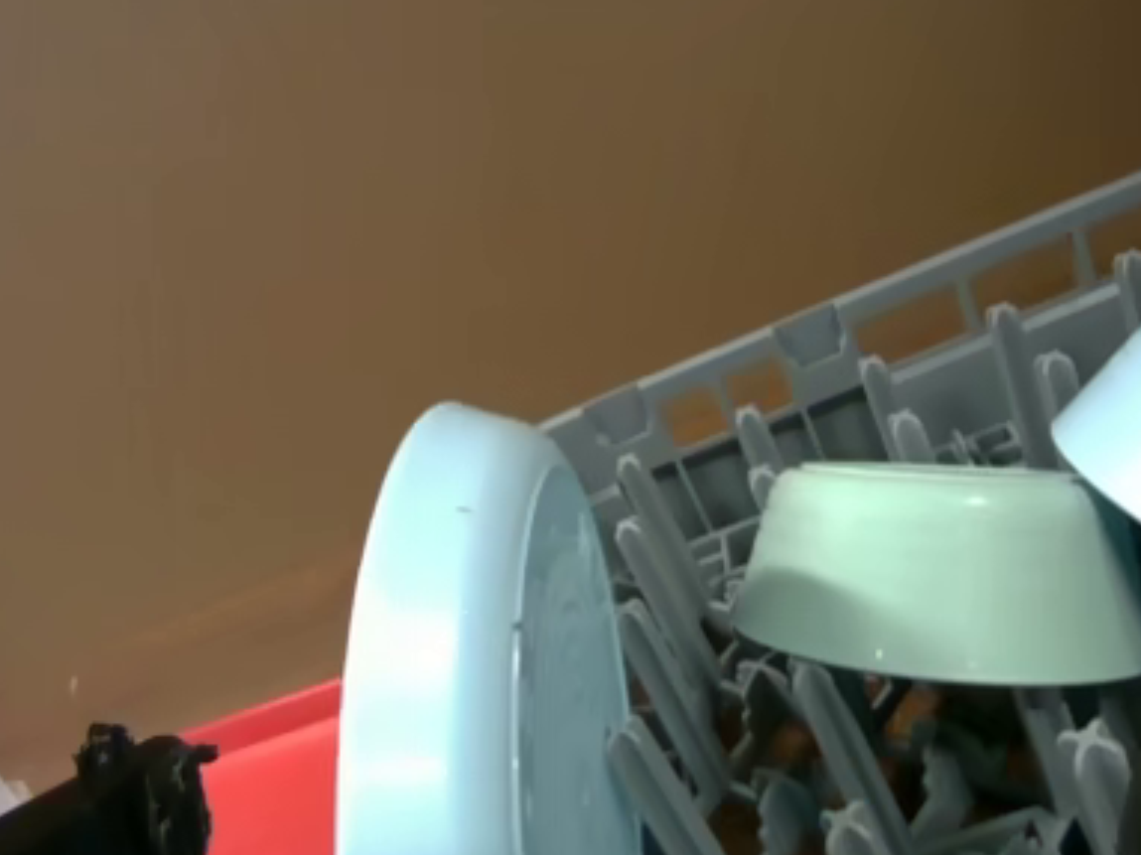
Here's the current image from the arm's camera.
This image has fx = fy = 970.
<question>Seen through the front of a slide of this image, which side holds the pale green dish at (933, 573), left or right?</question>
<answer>Right.</answer>
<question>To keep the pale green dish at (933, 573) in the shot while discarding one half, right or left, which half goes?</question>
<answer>Left.</answer>
